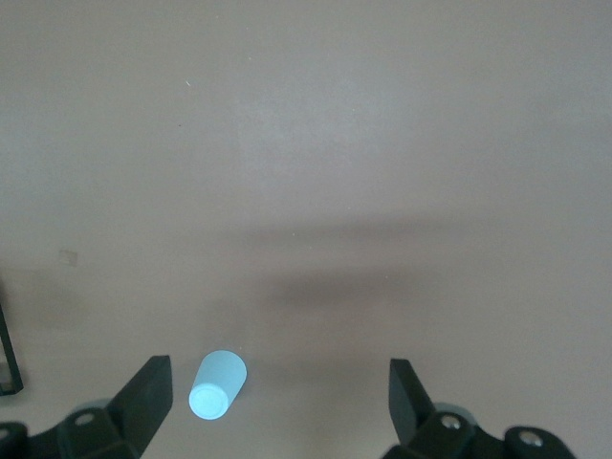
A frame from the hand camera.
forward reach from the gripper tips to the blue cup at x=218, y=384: 12.8 inches
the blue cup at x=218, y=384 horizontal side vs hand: left
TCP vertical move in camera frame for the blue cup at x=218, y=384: down
